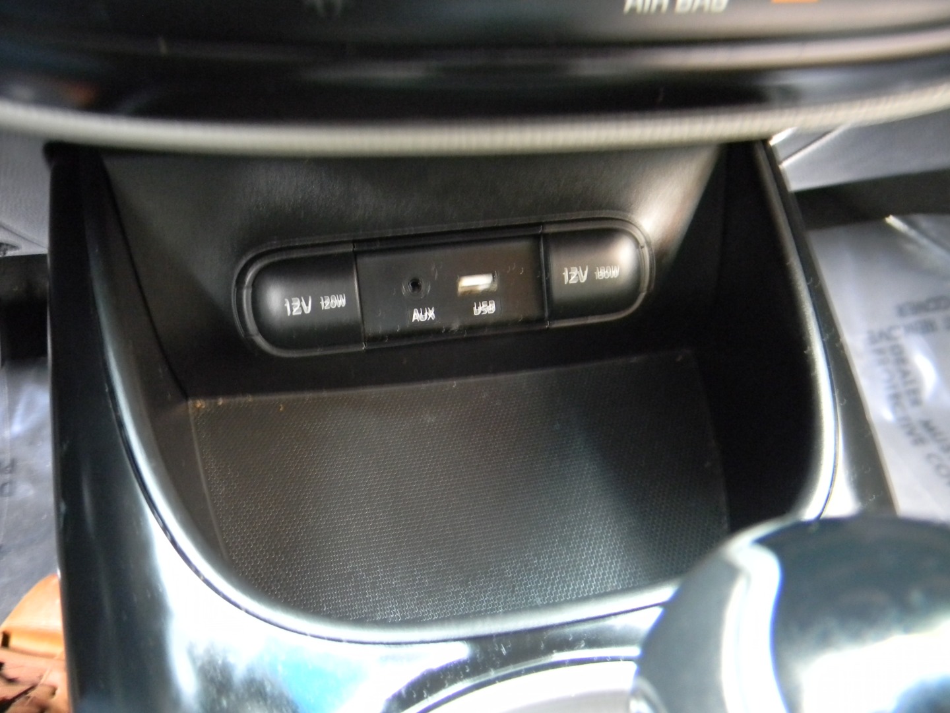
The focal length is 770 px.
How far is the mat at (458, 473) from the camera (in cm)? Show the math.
Opposite edges: (214, 520), (720, 466)
True size: about 14.5 cm
Size in the image = sqrt((720 - 214)^2 + (520 - 466)^2) = 509 px
Distance from the camera = focal length * true size / size in the image = 770 * 14.5 / 509 = 21.9 cm
